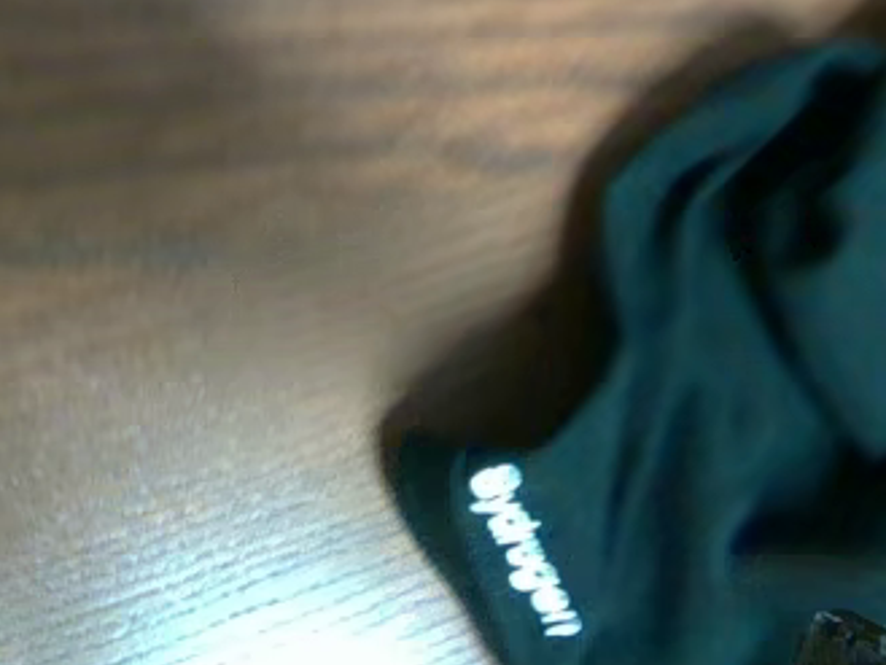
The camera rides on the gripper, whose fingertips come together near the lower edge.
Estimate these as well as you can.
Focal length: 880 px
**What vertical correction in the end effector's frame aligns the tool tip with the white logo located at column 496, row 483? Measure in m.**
Down: 0.043 m.

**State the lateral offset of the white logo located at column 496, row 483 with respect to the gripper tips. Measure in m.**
Right: 0.026 m.

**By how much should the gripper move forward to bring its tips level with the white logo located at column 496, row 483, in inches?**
About 3.7 in.

